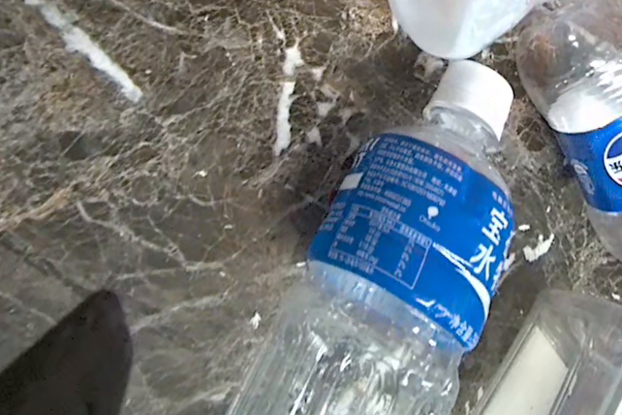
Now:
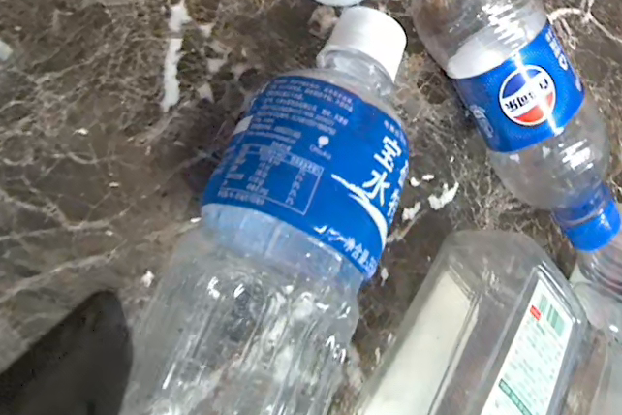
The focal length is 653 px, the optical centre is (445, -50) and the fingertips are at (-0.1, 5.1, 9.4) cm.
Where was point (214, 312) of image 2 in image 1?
[316, 359]
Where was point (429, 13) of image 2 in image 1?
[535, 63]
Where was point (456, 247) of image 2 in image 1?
[550, 305]
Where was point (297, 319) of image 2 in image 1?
[393, 368]
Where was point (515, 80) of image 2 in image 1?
out of view
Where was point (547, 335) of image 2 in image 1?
out of view
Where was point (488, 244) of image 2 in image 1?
[585, 310]
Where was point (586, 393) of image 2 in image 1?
out of view
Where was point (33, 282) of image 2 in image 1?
[154, 320]
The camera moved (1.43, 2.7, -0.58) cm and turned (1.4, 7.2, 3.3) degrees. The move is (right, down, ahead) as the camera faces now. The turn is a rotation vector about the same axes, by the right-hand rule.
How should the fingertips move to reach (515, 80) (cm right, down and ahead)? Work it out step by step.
Match in image 1: out of view, so can't triangulate
Depth: about 30.5 cm
Right of the camera: about 3.3 cm
Down from the camera: about 5.7 cm
Offset = (right, down, depth) - fingertips = (3.3, 5.7, 30.5) - (-0.1, 5.1, 9.4) = (3.4, 0.6, 21.1) cm
Between the fingers? no
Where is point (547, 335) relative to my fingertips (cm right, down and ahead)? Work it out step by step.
Match in image 1: out of view, so can't triangulate
Depth: about 26.4 cm
Right of the camera: about 4.2 cm
Down from the camera: about 14.6 cm
Offset = (right, down, depth) - fingertips = (4.2, 14.6, 26.4) - (-0.1, 5.1, 9.4) = (4.3, 9.5, 17.0) cm
Between the fingers? no
